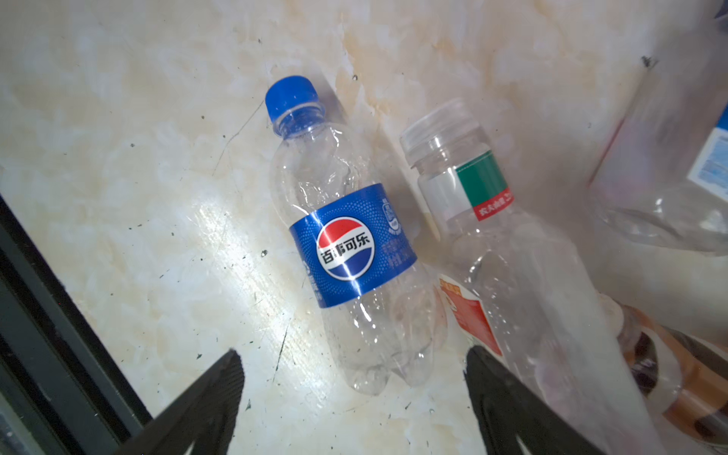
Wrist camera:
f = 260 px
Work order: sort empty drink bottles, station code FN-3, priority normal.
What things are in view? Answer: Several plastic bottles, one with a blue label and cap, a pale marbled surface, a dark strip at the left and dark gripper fingers.
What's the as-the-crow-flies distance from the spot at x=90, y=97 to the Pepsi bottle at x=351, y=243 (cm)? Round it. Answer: Just about 19 centimeters.
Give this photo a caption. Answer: A robot gripper reaches toward plastic bottles lying on a scuffed, cream-coloured surface.
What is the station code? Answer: FN-3
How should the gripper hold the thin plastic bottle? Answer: Grip it gently around the middle, since the thin plastic can crumple easily.
